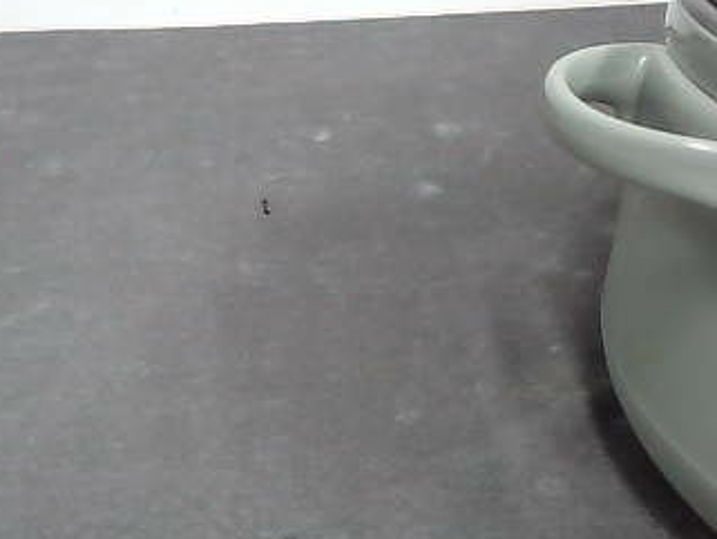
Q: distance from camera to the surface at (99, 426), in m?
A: 0.334 meters.
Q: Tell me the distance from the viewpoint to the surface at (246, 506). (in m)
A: 0.300 meters.
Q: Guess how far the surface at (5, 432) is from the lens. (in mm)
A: 331 millimeters.
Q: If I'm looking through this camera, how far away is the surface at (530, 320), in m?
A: 0.389 meters.
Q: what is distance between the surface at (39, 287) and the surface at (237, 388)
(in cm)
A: 11.4 centimeters.
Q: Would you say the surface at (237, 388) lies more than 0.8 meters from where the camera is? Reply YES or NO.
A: NO.
